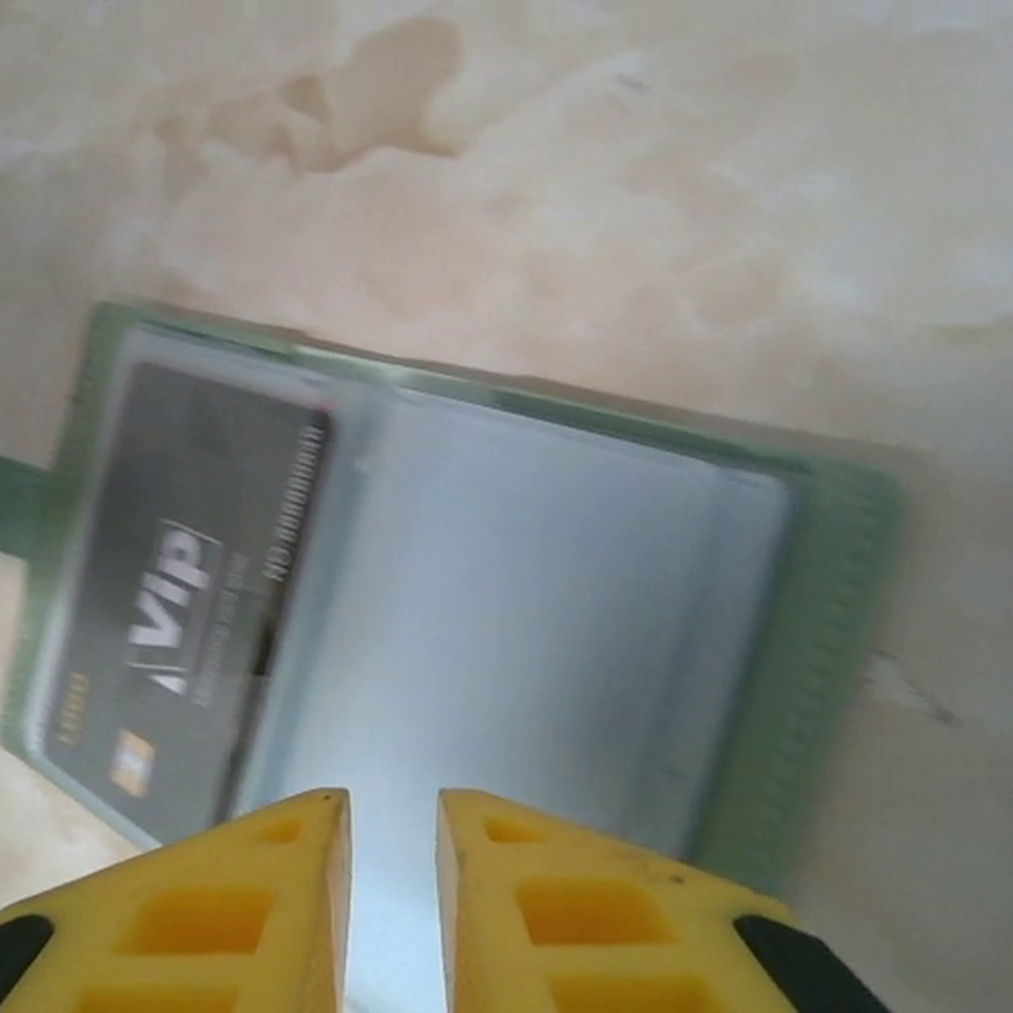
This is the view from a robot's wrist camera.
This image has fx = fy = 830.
Estimate depth: the dark grey VIP card. (in m)
Answer: ~0.156 meters.
Sanity check: how long is the dark grey VIP card really? (in m)
Answer: ~0.086 meters.
